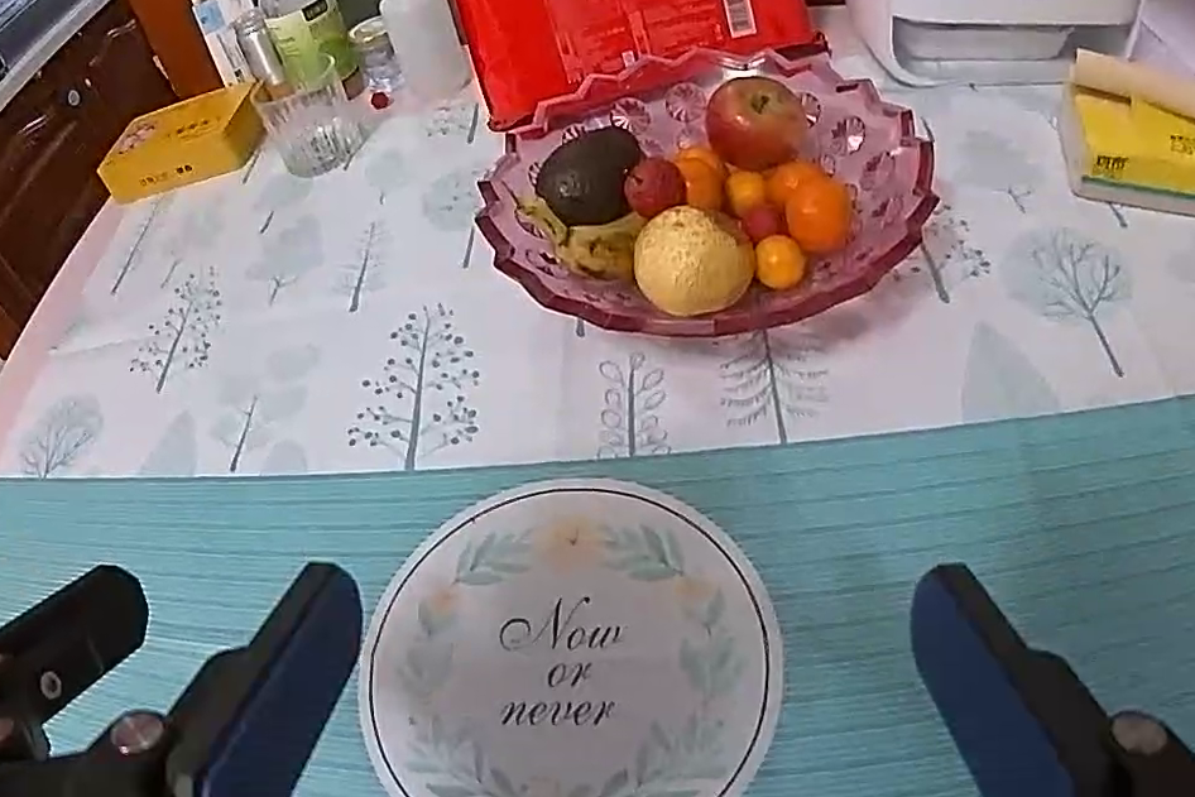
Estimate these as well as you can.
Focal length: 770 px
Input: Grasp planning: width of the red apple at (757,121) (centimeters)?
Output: Approximately 6.6 cm.
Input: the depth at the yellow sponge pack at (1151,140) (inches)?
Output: I'd estimate 17.2 in.
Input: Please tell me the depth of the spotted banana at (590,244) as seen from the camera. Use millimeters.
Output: It's about 429 mm away.
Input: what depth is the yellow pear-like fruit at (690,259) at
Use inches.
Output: Estimated at 15.9 in.
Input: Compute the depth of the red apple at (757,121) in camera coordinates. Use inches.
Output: 18.2 in from the camera.
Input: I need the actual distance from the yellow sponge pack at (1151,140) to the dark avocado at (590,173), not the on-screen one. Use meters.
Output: 0.389 m or so.
